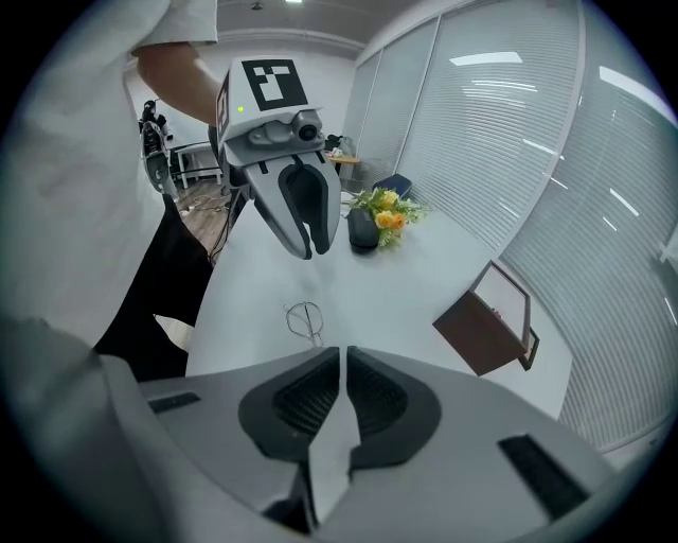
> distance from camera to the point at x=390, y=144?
Its depth is about 127.3 cm.
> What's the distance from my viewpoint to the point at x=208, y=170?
The depth is 245.5 cm.
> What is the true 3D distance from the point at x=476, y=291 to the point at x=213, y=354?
Close to 36.8 cm.
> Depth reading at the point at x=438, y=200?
It's roughly 88.8 cm from the lens.
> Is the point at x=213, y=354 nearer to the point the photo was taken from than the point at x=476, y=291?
yes
